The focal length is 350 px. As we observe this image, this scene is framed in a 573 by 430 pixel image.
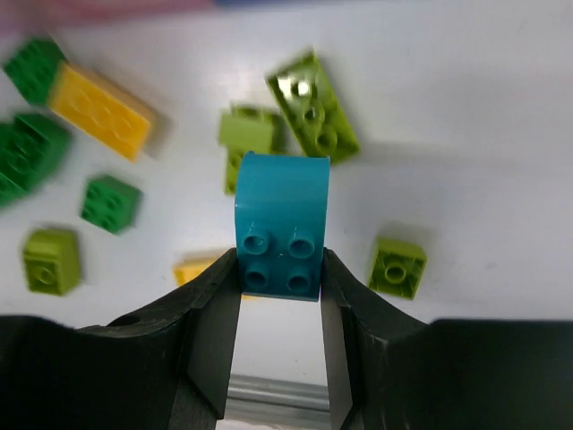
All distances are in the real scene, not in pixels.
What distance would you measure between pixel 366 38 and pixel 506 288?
0.19 metres

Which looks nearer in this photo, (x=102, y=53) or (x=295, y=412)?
(x=102, y=53)

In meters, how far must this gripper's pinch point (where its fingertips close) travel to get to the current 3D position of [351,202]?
0.10

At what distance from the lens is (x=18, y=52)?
22.1 centimetres

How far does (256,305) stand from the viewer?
272 millimetres

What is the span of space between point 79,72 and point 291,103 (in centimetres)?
13.7

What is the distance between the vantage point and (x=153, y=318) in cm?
7.7

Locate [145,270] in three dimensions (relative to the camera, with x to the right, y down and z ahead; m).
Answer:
(-0.118, 0.046, 0.278)

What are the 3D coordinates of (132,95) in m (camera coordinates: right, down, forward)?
(-0.110, -0.080, 0.237)

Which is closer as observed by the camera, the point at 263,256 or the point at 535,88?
the point at 263,256

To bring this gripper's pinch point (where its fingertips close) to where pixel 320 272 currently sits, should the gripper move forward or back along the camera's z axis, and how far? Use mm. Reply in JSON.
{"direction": "back", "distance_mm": 19}

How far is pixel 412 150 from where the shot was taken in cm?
22.1

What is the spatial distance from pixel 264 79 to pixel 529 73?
0.15m

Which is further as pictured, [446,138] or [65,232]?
[65,232]

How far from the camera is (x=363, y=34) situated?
20.6 centimetres

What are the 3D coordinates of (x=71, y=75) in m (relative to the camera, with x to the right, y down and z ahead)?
(-0.139, -0.085, 0.216)

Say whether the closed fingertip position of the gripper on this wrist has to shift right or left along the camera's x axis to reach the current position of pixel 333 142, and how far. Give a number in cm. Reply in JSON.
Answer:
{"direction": "right", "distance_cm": 2.9}

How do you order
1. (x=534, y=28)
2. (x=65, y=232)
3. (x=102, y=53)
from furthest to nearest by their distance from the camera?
(x=65, y=232), (x=102, y=53), (x=534, y=28)

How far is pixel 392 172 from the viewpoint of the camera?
227 mm

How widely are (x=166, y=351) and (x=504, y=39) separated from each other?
0.23 metres

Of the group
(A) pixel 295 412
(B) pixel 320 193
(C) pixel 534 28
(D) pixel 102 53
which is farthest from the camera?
(A) pixel 295 412

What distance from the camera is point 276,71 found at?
21.9 cm

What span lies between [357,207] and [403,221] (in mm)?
32

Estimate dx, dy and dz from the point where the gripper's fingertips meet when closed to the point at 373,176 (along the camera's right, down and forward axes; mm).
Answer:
(58, -43, 80)

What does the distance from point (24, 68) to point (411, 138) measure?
0.823 feet

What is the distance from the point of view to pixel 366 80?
213mm

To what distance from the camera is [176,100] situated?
0.23 metres
